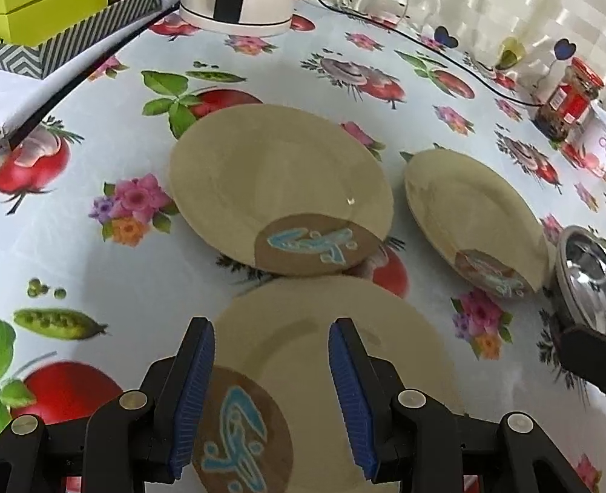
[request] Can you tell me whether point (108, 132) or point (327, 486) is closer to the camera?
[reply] point (327, 486)
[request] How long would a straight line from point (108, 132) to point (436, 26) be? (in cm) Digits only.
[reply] 55.1
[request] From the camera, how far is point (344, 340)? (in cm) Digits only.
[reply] 10.7
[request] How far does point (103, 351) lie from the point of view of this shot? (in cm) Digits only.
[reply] 16.4
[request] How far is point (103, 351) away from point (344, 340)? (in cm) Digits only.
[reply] 12.8
